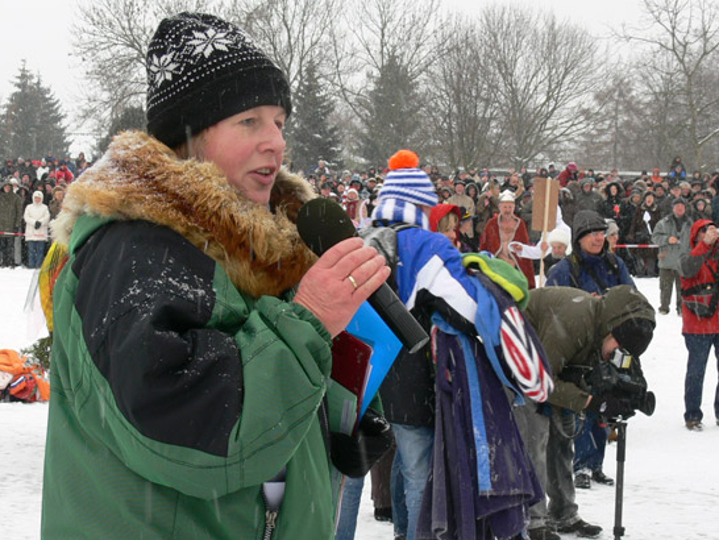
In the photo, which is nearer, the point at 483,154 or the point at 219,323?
the point at 219,323

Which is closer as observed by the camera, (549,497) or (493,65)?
(549,497)

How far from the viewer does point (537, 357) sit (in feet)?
12.3

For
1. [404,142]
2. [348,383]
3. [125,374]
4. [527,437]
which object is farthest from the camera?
[404,142]

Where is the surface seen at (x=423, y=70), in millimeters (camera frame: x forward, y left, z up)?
(41105, -2922, 9127)

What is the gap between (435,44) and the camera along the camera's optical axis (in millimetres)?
41393

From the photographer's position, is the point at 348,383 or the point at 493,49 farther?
the point at 493,49

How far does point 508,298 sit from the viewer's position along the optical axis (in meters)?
3.79

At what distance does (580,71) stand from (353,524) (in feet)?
149

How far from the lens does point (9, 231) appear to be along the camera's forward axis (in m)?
20.1

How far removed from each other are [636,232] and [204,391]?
18936mm

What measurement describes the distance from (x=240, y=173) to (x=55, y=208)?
60.7 feet

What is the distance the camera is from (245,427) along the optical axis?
4.50 ft

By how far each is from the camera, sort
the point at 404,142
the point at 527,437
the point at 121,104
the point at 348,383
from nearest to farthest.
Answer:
the point at 348,383 < the point at 527,437 < the point at 121,104 < the point at 404,142

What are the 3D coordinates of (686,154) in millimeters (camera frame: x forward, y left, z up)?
(42848, -15597, 5492)

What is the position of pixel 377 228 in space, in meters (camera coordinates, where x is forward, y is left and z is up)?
(3.84, -0.08, 0.18)

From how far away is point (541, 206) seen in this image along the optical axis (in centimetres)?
1076

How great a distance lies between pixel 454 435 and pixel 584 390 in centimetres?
211

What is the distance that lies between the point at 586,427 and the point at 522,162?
109 feet

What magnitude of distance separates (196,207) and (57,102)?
6774 centimetres

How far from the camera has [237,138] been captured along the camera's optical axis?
1.75 meters

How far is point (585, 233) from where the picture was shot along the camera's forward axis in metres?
7.58

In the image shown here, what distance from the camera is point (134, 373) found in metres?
1.35
